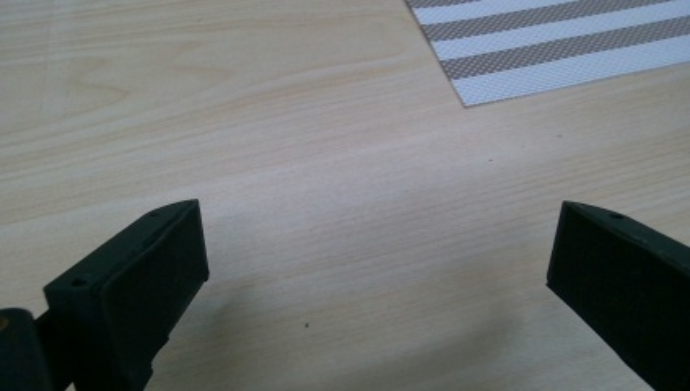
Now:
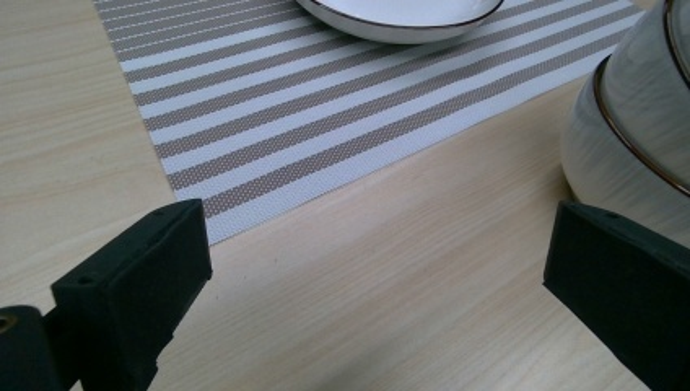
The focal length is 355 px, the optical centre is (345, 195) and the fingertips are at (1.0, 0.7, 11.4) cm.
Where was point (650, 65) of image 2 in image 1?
out of view
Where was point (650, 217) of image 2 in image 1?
out of view
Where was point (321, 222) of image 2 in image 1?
[617, 106]
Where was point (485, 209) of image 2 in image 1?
out of view
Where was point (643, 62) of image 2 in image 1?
out of view
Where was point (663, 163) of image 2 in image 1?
out of view
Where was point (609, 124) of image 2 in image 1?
out of view
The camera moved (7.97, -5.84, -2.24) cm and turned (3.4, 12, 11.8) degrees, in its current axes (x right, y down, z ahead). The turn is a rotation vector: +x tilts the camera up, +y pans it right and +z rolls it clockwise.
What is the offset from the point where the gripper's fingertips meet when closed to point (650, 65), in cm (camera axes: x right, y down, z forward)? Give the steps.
In image 1: out of view, so can't triangulate
Estimated depth ~ 13.4 cm
Right of the camera ~ 11.7 cm
Down from the camera ~ -5.0 cm
Offset = (right, down, depth) - fingertips = (11.7, -5.0, 13.4) - (1.0, 0.7, 11.4) = (10.7, -5.7, 2.0) cm
Would closing now pinch that exact spot? no
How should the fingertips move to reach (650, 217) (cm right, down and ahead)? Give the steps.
In image 1: out of view, so can't triangulate
Estimated depth ~ 14.8 cm
Right of the camera ~ 12.9 cm
Down from the camera ~ 0.9 cm
Offset = (right, down, depth) - fingertips = (12.9, 0.9, 14.8) - (1.0, 0.7, 11.4) = (11.9, 0.2, 3.4) cm
Would closing now pinch that exact spot? no
